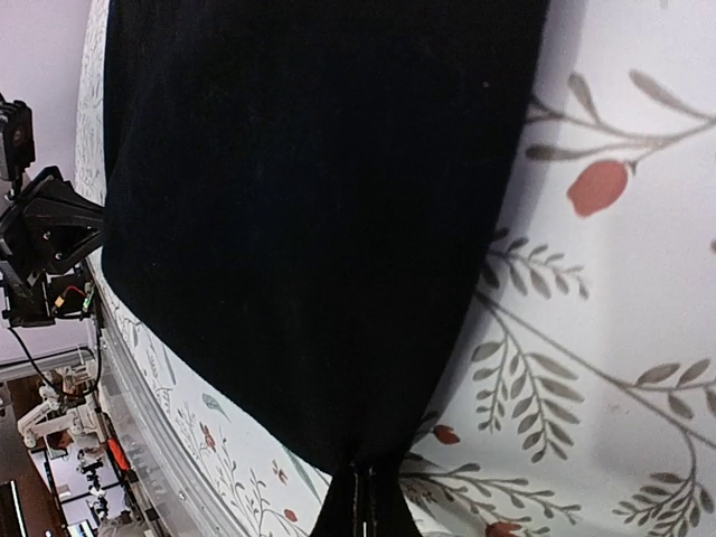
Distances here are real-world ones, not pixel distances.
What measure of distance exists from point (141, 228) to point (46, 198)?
0.445ft

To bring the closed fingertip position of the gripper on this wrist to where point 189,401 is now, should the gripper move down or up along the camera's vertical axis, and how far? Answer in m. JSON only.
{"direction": "down", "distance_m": 0.029}

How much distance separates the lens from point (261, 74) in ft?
0.306

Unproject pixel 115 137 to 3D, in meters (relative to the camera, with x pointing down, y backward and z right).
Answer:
(-0.091, -0.222, -0.173)

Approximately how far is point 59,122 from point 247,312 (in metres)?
0.723

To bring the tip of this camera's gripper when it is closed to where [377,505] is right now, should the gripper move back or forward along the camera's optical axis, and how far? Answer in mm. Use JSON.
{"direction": "back", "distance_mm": 28}

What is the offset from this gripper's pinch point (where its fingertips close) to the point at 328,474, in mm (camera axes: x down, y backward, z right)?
(13, -13, -11)

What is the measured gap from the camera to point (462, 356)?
0.242 feet

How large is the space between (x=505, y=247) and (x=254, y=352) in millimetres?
89

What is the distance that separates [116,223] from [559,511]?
0.258 metres

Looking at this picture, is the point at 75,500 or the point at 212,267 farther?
the point at 75,500

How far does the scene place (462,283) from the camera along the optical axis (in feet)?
0.229

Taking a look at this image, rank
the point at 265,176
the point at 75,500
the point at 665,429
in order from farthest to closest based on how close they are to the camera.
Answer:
the point at 75,500 → the point at 265,176 → the point at 665,429

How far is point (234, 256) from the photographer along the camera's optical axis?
11.8 cm

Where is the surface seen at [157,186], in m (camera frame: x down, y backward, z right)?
(-0.036, -0.154, -0.092)

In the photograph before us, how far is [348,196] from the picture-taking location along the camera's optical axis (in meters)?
0.081

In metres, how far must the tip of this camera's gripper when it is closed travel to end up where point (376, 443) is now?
0.009

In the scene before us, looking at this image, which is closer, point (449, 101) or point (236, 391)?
point (449, 101)

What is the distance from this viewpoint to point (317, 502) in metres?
0.124

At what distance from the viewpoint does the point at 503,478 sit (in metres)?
0.070

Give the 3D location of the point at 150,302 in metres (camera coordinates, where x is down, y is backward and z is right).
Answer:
(0.020, -0.193, -0.118)

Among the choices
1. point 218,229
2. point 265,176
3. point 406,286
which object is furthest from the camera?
point 218,229

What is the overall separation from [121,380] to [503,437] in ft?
1.545

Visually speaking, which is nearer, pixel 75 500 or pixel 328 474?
pixel 328 474

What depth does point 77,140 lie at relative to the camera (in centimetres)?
50.7

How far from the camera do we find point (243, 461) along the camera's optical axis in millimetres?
165
